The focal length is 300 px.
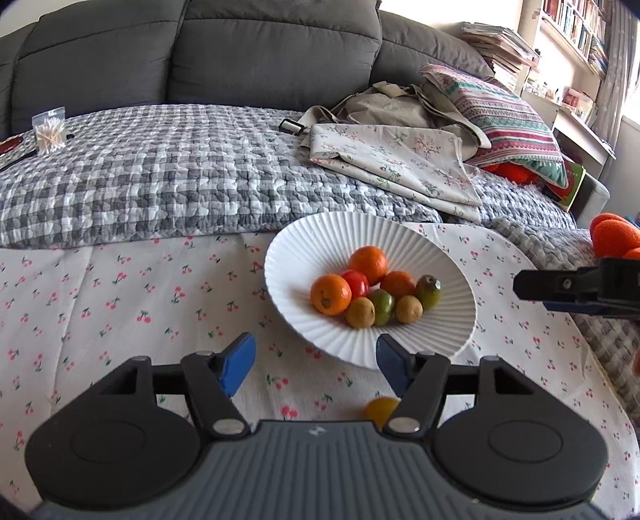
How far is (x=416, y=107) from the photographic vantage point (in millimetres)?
610

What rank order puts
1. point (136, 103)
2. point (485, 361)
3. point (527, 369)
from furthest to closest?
1. point (136, 103)
2. point (527, 369)
3. point (485, 361)

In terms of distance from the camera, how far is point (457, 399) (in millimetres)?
228

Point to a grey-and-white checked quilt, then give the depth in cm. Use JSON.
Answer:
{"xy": [168, 176], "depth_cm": 32.8}

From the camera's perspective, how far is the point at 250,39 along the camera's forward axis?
2.004ft

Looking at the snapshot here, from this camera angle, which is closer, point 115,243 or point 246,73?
point 115,243

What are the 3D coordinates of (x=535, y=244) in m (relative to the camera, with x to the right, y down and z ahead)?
(0.359, -0.040, 0.389)

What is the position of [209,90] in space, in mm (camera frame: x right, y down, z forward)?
(-281, -470, 645)

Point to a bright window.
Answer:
[631,104]

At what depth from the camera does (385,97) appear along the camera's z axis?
65.3 centimetres

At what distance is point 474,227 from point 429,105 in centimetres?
37.6

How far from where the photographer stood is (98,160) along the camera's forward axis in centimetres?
31.3

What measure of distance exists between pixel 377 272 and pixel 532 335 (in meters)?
0.225

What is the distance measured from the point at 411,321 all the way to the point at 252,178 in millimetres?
258

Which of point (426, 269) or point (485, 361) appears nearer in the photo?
point (485, 361)

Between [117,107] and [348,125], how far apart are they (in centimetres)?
61.7

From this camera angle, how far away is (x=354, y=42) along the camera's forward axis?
67.4cm

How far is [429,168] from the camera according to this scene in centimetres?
50.8

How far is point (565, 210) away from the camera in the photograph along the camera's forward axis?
617 millimetres
